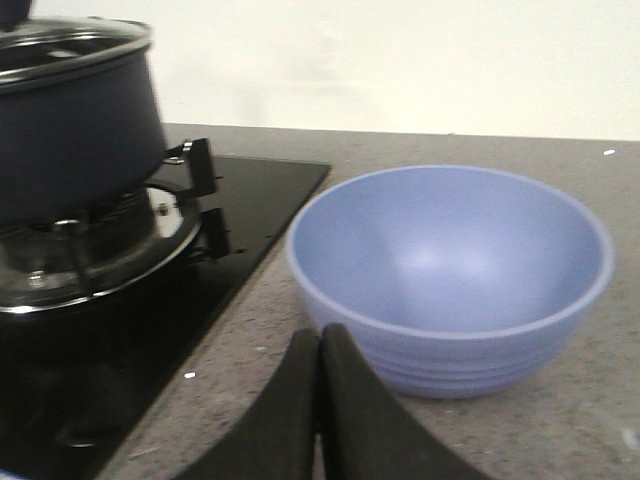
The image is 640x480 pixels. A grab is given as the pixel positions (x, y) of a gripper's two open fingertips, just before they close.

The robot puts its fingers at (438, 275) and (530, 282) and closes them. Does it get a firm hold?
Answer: No

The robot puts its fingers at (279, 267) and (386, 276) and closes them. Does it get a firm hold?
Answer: Yes

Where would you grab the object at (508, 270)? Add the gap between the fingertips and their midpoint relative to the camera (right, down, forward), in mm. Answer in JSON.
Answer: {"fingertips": [[418, 447], [439, 326]], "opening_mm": 63, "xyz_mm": [43, 60, 197]}

